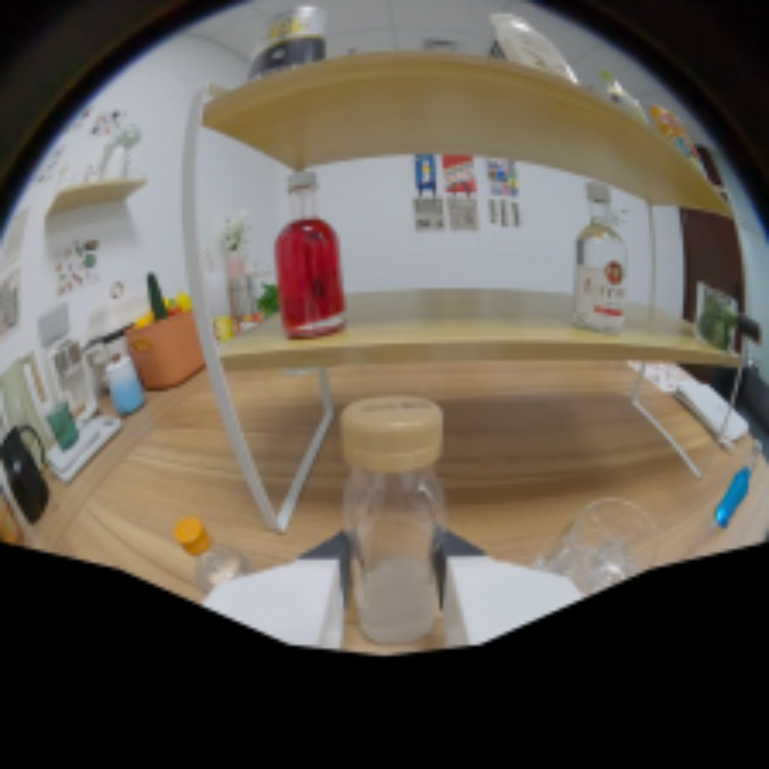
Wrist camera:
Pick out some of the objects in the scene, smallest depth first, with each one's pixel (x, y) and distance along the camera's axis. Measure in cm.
- small bottle with orange cap: [214, 564], 11.3 cm
- clear glass liquor bottle: [602, 259], 12.8 cm
- red liquid bottle: [307, 252], 14.5 cm
- orange basket: [166, 351], 50.1 cm

